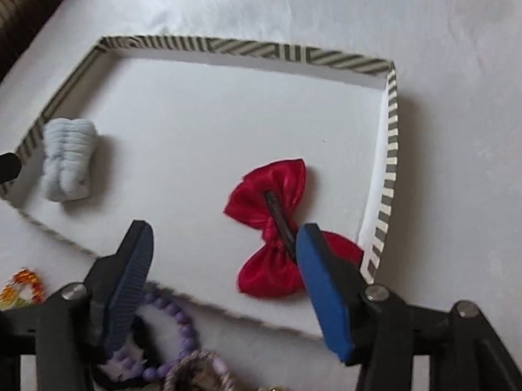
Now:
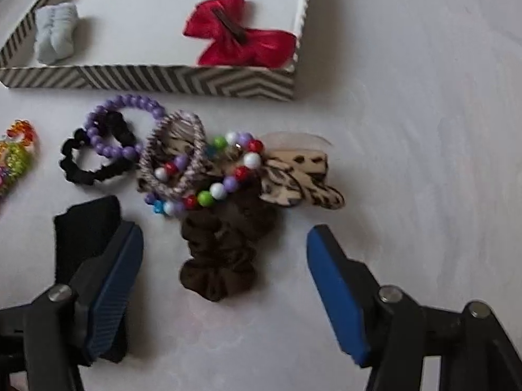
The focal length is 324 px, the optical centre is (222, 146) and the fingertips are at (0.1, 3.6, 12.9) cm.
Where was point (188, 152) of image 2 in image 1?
out of view
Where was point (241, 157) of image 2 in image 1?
out of view
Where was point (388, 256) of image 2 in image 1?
out of view
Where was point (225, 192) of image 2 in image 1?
out of view
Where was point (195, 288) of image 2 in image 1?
out of view
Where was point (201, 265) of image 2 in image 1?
out of view
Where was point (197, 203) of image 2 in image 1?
out of view
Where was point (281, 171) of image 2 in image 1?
out of view
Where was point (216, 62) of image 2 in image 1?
[261, 286]
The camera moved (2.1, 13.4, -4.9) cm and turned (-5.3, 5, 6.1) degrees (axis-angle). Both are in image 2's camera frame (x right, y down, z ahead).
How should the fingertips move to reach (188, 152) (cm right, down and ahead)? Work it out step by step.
In image 1: out of view, so can't triangulate
Depth ≈ 21.2 cm
Right of the camera = (x - centre x) · depth / focal length = (188 - 222) · 21.2 / 324 = -2.2 cm
Down from the camera = (y - centre y) · depth / focal length = (152 - 146) · 21.2 / 324 = 0.4 cm
Offset = (right, down, depth) - fingertips = (-2.2, 0.4, 21.2) - (0.1, 3.6, 12.9) = (-2.3, -3.2, 8.3) cm
If I closed now, would that point be between the fingertips? no
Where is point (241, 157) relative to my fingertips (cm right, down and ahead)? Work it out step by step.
In image 1: out of view, so can't triangulate
Depth ≈ 20.1 cm
Right of the camera = (x - centre x) · depth / focal length = (241 - 222) · 20.1 / 324 = 1.2 cm
Down from the camera = (y - centre y) · depth / focal length = (157 - 146) · 20.1 / 324 = 0.7 cm
Offset = (right, down, depth) - fingertips = (1.2, 0.7, 20.1) - (0.1, 3.6, 12.9) = (1.1, -2.9, 7.2) cm
If I closed now, would that point be between the fingertips? no
